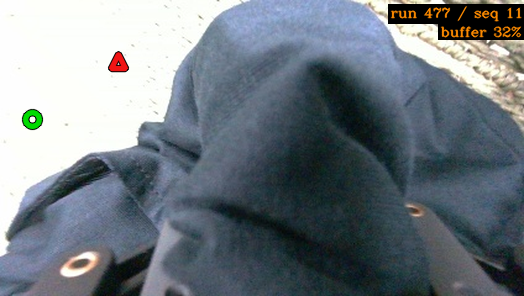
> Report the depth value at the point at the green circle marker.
approximately 15.6 cm
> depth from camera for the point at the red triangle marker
approximately 15.0 cm
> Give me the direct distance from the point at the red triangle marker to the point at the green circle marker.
approximately 6.2 cm
